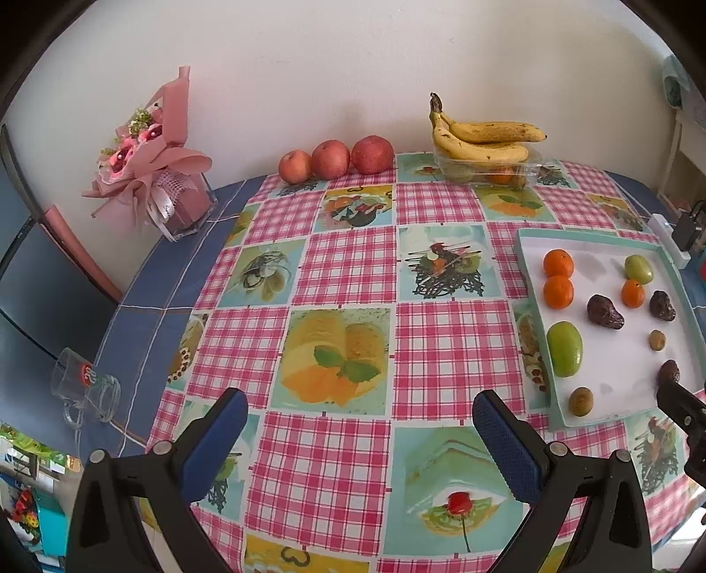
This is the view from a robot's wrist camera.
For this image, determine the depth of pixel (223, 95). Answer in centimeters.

It's about 36.6 cm away.

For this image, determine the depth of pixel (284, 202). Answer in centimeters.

It's about 41.7 cm away.

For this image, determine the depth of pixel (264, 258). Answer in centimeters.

It's about 35.0 cm away.

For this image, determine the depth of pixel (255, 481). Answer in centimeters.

It's about 18.9 cm away.

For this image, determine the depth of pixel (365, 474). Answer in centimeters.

It's about 18.2 cm away.

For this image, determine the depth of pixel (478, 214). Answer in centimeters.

It's about 30.9 cm away.

